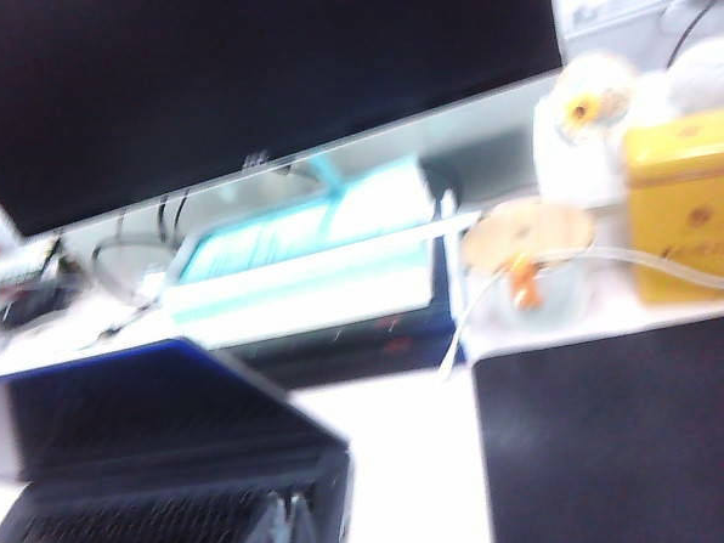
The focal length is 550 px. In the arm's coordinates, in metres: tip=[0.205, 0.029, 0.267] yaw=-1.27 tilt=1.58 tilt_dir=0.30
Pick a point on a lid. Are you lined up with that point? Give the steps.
Lid: at (153, 413)
Going straight down, the gripper lands: below the picture
Error right in the picture ≈ -0.152 m
Error up in the picture ≈ 0.179 m
Picture right, in the arm's axes = (cos(yaw), sin(yaw)) = (cos(-1.27), sin(-1.27)) = (0.296, -0.955)
Picture up, in the arm's axes = (-sin(yaw), cos(yaw)) = (0.955, 0.296)
Move = error right × picture right + error up × picture up = -0.152 × (0.296, -0.955) + 0.179 × (0.955, 0.296) = (0.126, 0.198) m
Goal = tip + move = (0.205, 0.029) + (0.126, 0.198) = (0.331, 0.227) m
Distance to move = √(0.126² + 0.198²) = 0.235 m
Lined up (within 0.02 m)? 0.235 ≥ 0.02, so no
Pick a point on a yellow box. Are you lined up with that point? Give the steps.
Yellow box: at (674, 207)
Going straight down, the gripper lands: below the picture
Error right in the picture ≈ 0.199 m
Error up in the picture ≈ 0.310 m
Picture right, in the arm's axes = (cos(yaw), sin(yaw)) = (cos(-1.27), sin(-1.27)) = (0.296, -0.955)
Picture up, in the arm's axes = (-sin(yaw), cos(yaw)) = (0.955, 0.296)
Move = error right × picture right + error up × picture up = 0.199 × (0.296, -0.955) + 0.310 × (0.955, 0.296) = (0.355, -0.098) m
Goal = tip + move = (0.205, 0.029) + (0.355, -0.098) = (0.560, -0.069) m
Distance to move = √(0.355² + (-0.098)²) = 0.368 m
Lined up (within 0.02 m)? 0.368 ≥ 0.02, so no
